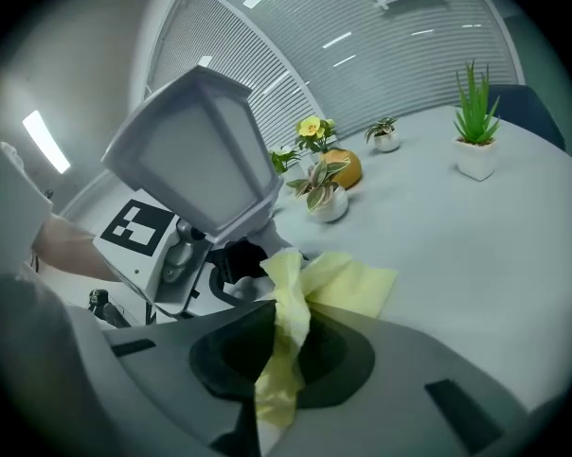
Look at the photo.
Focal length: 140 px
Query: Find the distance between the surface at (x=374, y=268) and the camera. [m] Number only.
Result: 0.122
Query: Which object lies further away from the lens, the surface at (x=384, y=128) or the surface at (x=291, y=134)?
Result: surface at (x=291, y=134)
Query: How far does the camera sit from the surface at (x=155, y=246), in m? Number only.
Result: 0.105
